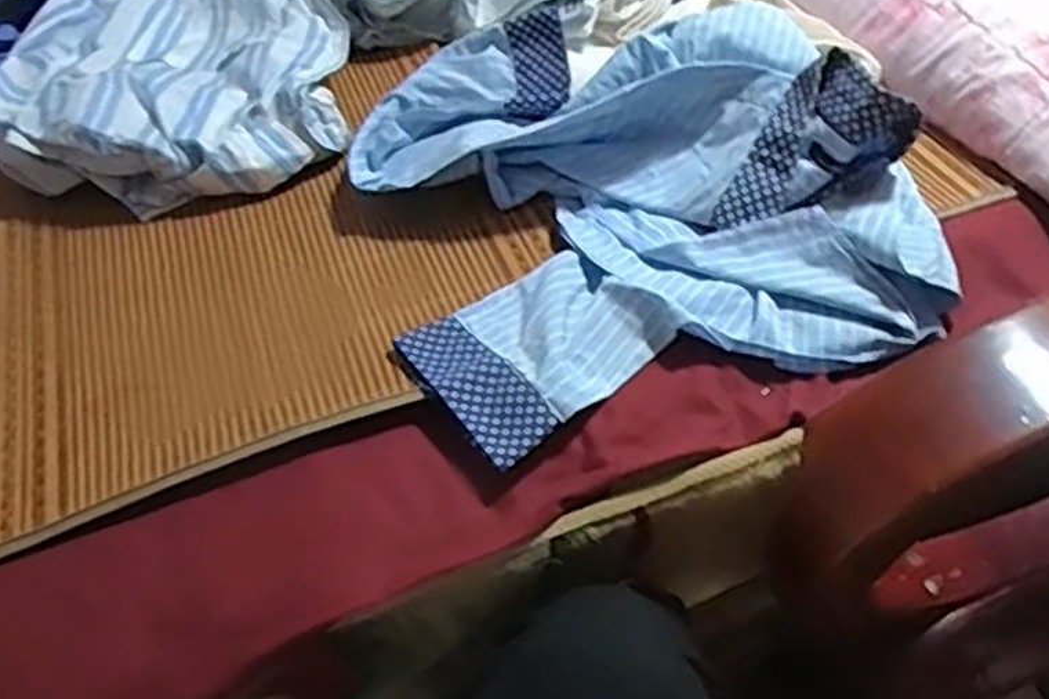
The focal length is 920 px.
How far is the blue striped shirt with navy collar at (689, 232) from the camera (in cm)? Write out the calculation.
Edge pixels: (393, 343), (920, 190)
Physical size ≈ 39.6 cm
Size in the image = sqrt((920 - 393)^2 + (343 - 190)^2) = 549 px
Distance from the camera = focal length * physical size / size in the image = 920 * 39.6 / 549 = 66.4 cm
